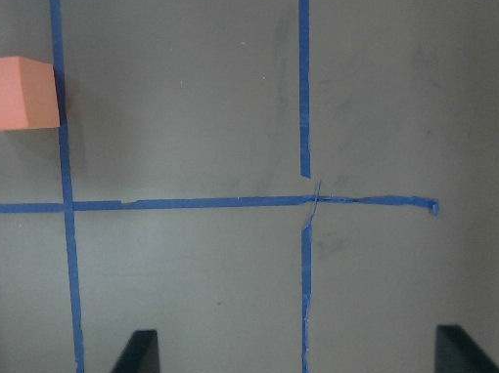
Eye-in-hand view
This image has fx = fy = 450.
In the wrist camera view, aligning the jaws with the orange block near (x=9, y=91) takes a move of 23 centimetres left and 11 centimetres up.
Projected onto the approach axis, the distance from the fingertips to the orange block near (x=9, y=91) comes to 24 centimetres.
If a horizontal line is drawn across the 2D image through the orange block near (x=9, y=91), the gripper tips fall below it.
